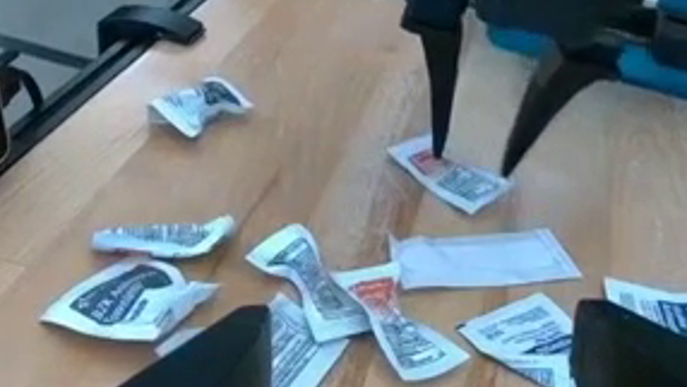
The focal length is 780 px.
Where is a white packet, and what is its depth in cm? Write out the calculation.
Location: (130, 304)
Edges: (56, 300), (202, 300)
Apparent size = 202 - 56 = 146 px
Physical size ≈ 5.4 cm
Depth = focal length * physical size / apparent size = 780 * 5.4 / 146 = 28.8 cm
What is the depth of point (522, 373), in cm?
30.1
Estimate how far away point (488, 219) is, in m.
0.381
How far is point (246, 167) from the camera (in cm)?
38.6
